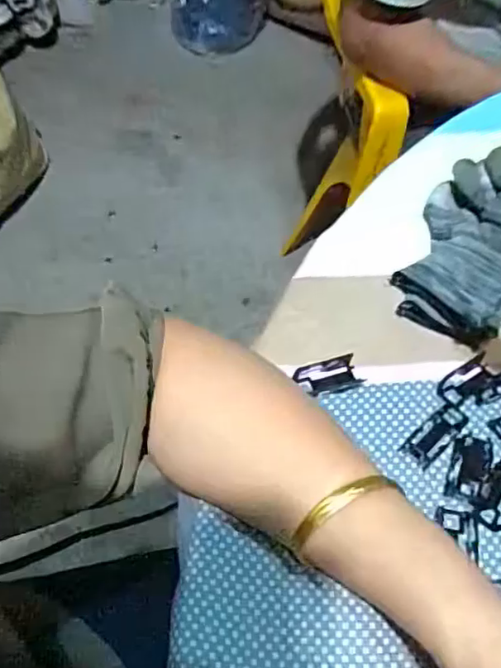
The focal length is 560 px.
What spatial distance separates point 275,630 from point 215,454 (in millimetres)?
93

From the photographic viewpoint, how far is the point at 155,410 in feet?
0.918

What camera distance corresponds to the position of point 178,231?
6.397 feet

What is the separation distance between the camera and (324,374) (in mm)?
354

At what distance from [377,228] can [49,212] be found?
167.8 cm

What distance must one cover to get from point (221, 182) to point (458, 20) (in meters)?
1.068

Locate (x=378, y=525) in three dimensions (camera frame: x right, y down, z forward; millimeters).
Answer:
(52, 84, 229)

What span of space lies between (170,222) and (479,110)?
149.1 cm

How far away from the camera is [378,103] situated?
37.02 inches

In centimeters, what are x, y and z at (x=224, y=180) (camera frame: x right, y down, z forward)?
(-10.3, -43.1, 192.2)

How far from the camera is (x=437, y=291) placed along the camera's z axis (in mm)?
380

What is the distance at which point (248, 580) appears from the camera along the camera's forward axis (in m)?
0.271

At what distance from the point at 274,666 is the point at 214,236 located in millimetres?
1754

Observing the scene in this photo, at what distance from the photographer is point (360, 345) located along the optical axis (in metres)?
0.370

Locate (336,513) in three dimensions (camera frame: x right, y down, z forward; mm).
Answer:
(36, 81, 236)

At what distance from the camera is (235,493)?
26.8cm

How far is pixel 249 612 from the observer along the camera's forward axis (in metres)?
0.261
